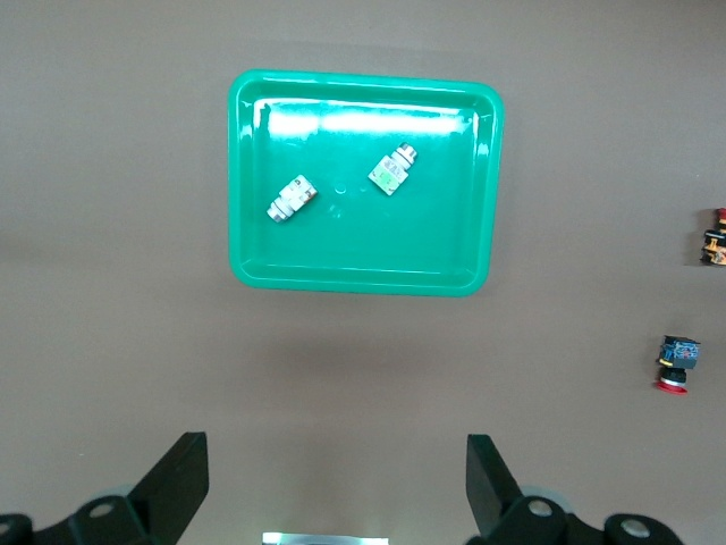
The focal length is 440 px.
- the tray @ (454, 239) z-depth: 58.8 centimetres
- pixel (153, 168) distance from lens: 56.0 centimetres
